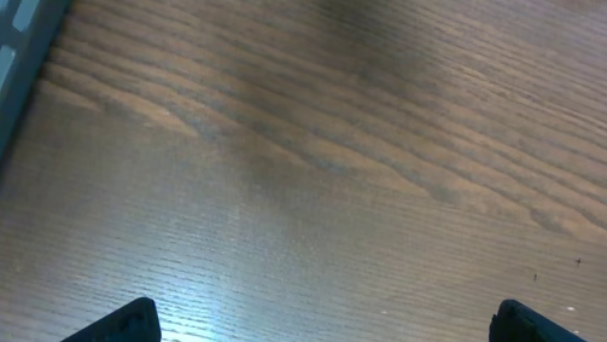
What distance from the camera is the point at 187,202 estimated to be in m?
0.250

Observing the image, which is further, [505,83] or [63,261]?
[505,83]

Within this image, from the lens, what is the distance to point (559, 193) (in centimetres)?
28.2

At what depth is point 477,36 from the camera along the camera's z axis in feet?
0.926

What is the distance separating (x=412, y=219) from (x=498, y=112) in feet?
0.337

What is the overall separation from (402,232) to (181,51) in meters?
0.188

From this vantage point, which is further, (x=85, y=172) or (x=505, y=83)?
(x=505, y=83)

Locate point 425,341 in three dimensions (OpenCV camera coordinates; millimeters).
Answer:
(84, 117, 262)

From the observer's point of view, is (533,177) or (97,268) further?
(533,177)

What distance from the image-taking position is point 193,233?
0.249m

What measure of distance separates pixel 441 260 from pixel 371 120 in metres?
0.109

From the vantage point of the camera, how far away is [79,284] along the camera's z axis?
239mm

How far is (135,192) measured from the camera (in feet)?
0.808

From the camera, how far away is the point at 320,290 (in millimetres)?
256

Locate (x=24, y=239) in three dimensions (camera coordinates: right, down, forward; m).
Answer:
(-0.165, 0.041, 0.237)

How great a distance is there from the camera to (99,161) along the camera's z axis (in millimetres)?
245

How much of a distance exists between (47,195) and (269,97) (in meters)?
0.147

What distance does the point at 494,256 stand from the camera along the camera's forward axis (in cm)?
27.2

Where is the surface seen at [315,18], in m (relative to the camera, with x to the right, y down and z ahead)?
(0.009, -0.103, 0.268)

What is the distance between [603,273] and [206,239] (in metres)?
0.293

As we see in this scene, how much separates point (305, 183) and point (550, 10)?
0.231m
